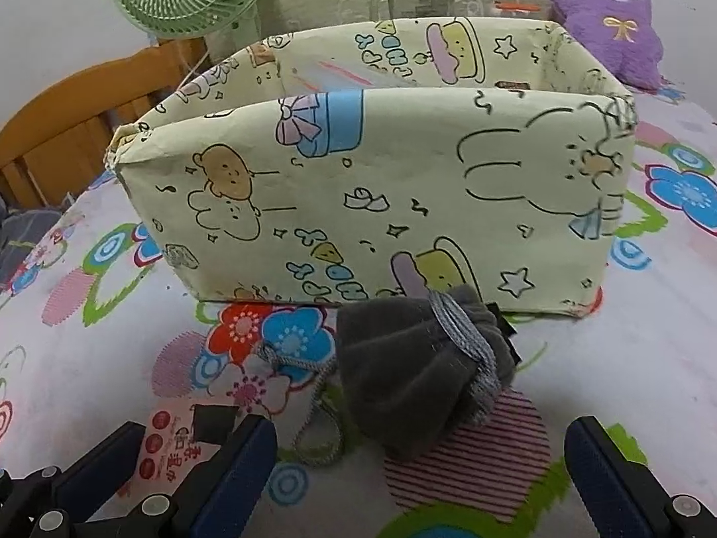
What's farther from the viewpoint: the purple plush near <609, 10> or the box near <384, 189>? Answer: purple plush
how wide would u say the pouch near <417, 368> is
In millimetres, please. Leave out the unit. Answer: 56
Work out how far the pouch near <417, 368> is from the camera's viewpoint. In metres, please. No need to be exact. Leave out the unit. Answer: 0.12
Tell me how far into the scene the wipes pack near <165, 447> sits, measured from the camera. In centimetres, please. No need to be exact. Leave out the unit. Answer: 13
